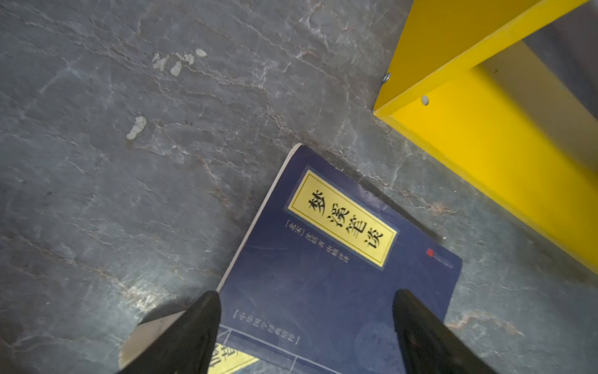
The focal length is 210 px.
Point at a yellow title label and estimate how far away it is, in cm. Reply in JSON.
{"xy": [320, 204], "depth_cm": 15.4}
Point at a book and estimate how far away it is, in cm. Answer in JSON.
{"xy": [329, 252], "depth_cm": 15.2}
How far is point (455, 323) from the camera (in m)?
0.22
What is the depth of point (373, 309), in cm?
16.0
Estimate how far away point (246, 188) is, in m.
0.16
